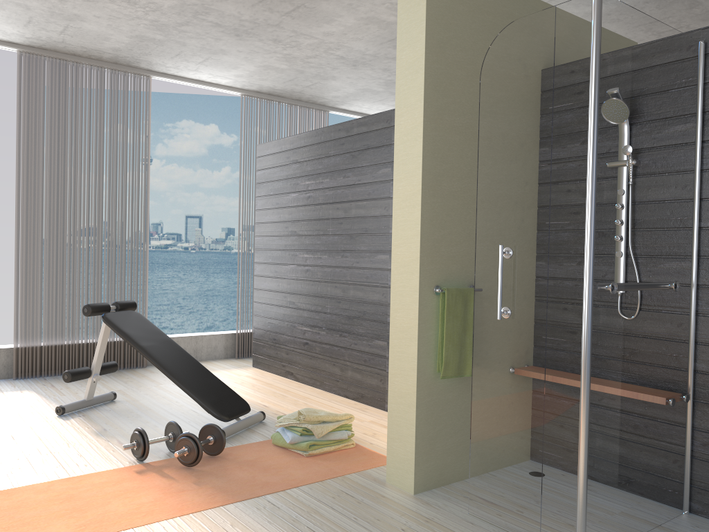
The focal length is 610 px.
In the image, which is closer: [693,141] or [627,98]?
[627,98]

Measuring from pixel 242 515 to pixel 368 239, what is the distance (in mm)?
2389

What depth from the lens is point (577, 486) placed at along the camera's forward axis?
2.22m

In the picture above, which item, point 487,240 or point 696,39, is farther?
point 696,39

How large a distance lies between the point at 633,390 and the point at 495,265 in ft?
2.34

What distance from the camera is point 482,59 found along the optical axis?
120 inches

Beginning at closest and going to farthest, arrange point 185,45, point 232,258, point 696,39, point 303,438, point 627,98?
point 627,98 → point 696,39 → point 303,438 → point 185,45 → point 232,258

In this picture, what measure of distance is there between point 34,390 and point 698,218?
465 centimetres

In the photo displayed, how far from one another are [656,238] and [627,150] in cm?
40

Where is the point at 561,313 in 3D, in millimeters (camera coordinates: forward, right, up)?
(2274, 765, -176)

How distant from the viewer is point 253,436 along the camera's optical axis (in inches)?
146

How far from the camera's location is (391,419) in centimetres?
299

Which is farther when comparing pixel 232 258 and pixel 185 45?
pixel 232 258

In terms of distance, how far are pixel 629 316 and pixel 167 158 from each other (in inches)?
1347

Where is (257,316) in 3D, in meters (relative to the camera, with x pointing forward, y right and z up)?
(5.87, -0.92, -0.48)

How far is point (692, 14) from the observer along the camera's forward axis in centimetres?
411

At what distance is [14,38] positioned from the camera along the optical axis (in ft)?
16.0

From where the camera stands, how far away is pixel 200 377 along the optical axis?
395 centimetres

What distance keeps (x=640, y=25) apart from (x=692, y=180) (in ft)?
2.37

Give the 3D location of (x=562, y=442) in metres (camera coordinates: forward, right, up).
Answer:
(2.27, 0.77, -0.65)

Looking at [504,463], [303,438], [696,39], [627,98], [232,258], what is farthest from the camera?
[232,258]

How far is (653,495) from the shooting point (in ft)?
8.24

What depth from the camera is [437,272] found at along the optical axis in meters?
2.91
